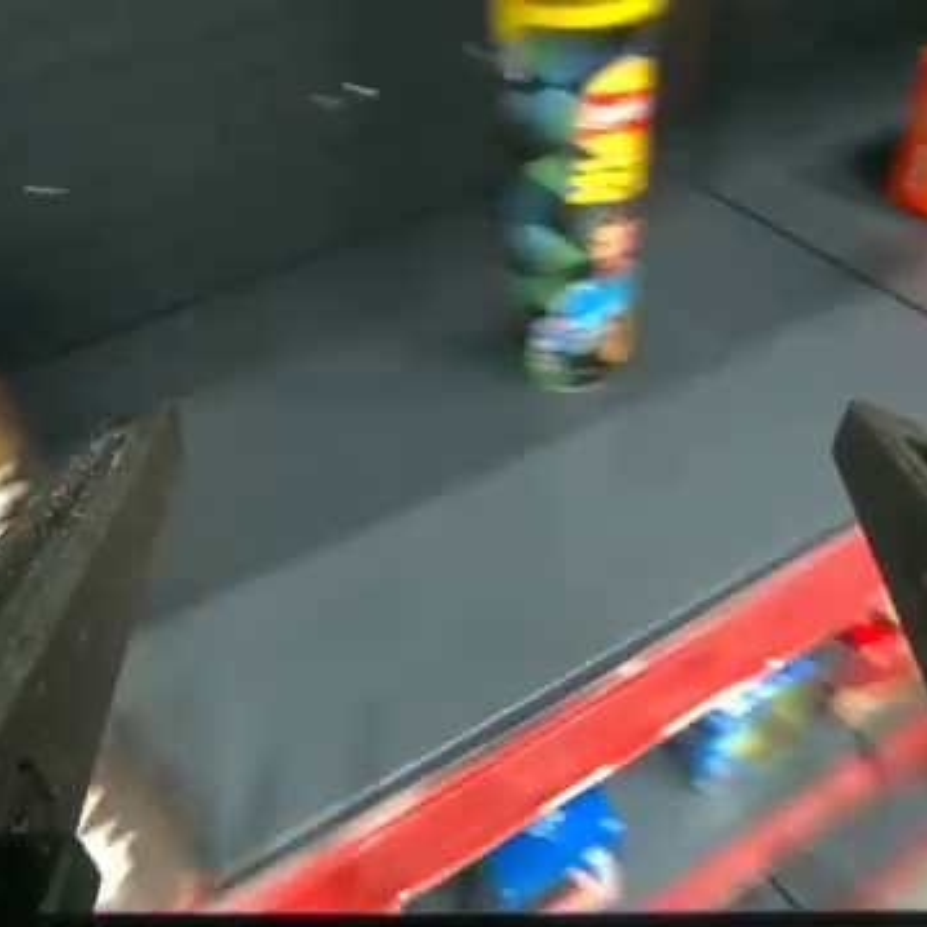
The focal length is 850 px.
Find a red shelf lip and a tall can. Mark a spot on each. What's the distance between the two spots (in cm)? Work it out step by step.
Red shelf lip: at (427, 835), depth: about 33.7 cm
Tall can: at (577, 42), depth: about 34.3 cm
Difference in the image plane: about 32.7 cm
Depth difference = 34.3 - 33.7 = 0.6 cm
Distance = sqrt(difference in the image plane^2 + depth difference^2) = sqrt(32.7^2 + 0.6^2) = 32.7 cm
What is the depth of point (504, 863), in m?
0.57
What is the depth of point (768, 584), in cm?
38.9
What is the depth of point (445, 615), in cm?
38.5
